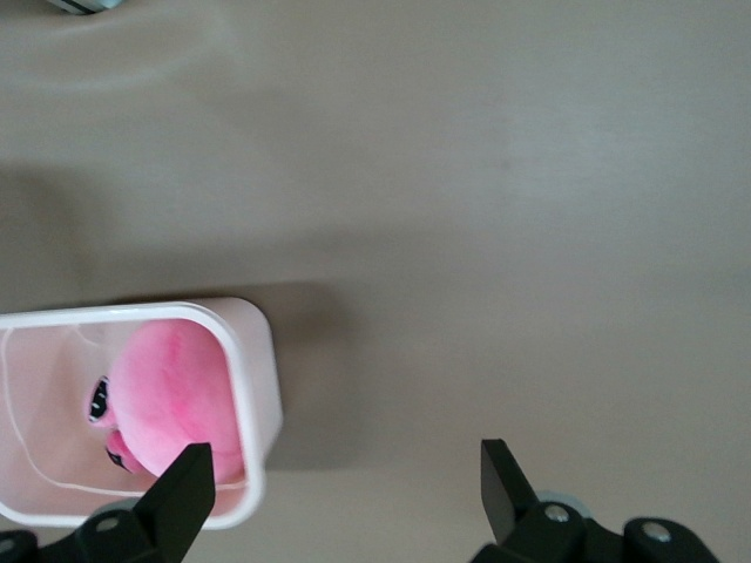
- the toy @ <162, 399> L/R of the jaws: left
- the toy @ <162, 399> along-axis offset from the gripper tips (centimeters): 26.9
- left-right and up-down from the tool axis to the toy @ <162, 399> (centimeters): 19.6 left; 8.4 down
